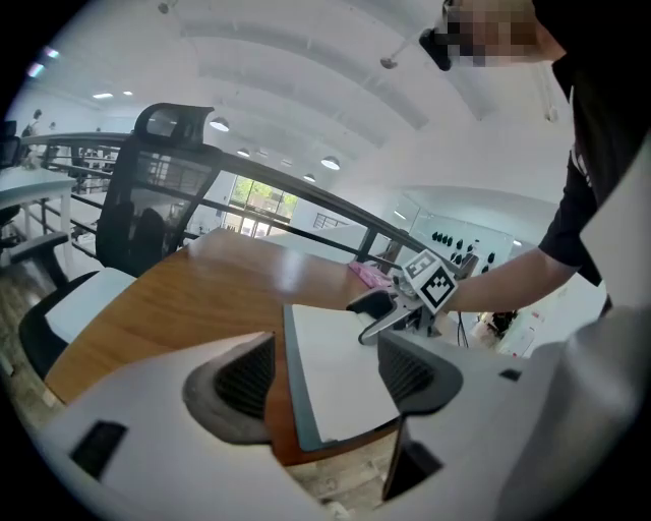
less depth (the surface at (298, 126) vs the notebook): notebook
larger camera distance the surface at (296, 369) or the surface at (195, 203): surface at (195, 203)
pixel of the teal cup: Not in frame
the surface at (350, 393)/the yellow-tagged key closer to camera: Can't see any yellow-tagged key
